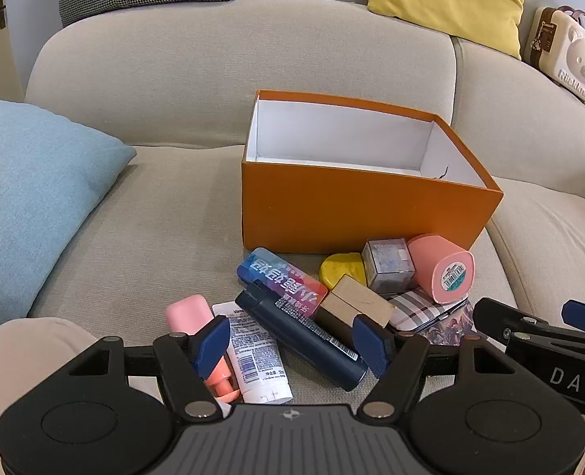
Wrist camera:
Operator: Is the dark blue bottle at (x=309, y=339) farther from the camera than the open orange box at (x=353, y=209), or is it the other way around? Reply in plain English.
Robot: I'd go with the open orange box.
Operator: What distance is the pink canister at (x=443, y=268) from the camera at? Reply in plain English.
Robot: 271 millimeters.
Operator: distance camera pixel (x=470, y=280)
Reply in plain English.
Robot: It's roughly 280 millimeters from the lens.
